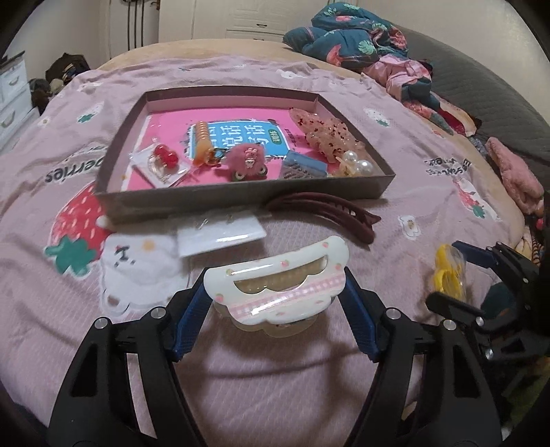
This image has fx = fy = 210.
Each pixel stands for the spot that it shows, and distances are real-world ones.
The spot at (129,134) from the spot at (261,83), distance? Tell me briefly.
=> Roughly 29.1 cm.
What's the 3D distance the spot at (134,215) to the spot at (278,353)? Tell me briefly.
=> My estimate is 15.1 cm.
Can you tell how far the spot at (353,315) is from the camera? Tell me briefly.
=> 8.7 cm or so.
